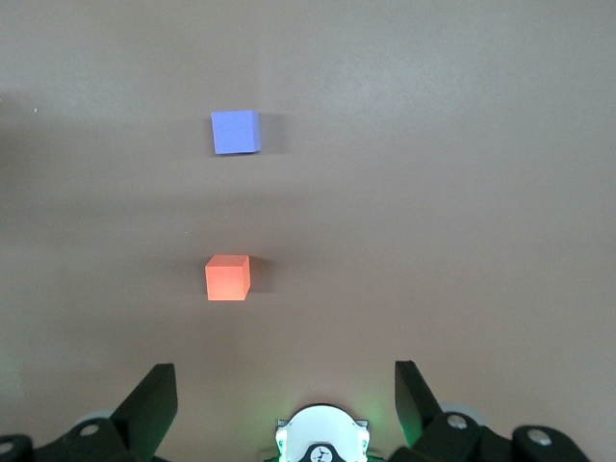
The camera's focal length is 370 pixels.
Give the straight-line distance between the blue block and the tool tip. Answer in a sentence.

It measures 44.7 centimeters.

